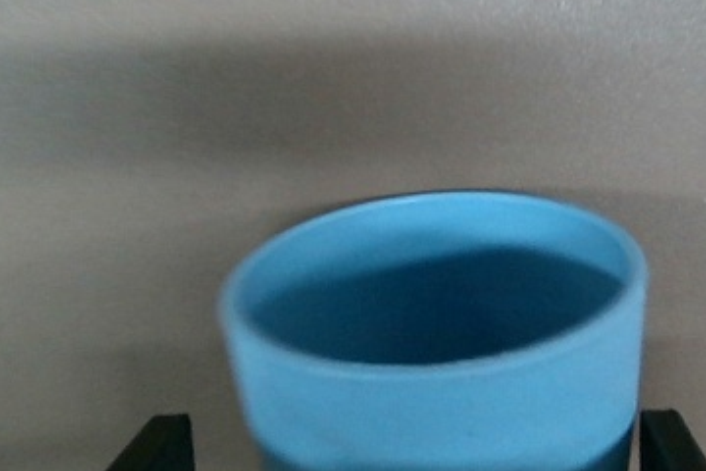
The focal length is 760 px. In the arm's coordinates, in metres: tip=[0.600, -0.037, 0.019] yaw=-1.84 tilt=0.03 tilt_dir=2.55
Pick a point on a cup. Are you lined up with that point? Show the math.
Cup: at (434, 348)
Where the gripper would land: (417, 426)
Gap right in the image ≈ 0.003 m
Gap up in the image ≈ 0.012 m
Image right, in the arm's axes = (cos(yaw), sin(yaw)) = (cos(-1.84), sin(-1.84)) = (-0.266, -0.964)
Image up, in the arm's axes = (-sin(yaw), cos(yaw)) = (0.964, -0.266)
Move = gap right × image right + gap up × image up = 0.003 × (-0.266, -0.964) + 0.012 × (0.964, -0.266) = (0.011, -0.006) m
Goal = tip + move = (0.600, -0.037) + (0.011, -0.006) = (0.611, -0.043) m
Length of the move = √(0.011² + (-0.006)²) = 0.013 m
Lined up (within 0.02 m)? 0.013 < 0.02, so yes
